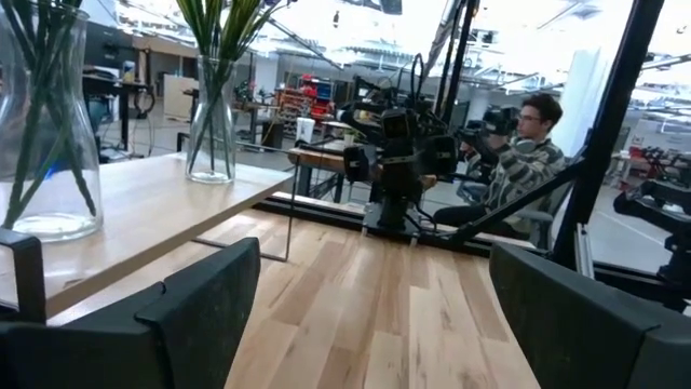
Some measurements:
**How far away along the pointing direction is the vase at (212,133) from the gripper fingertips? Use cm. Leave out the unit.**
31.8

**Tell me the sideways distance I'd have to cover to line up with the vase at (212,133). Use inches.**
6.8 left

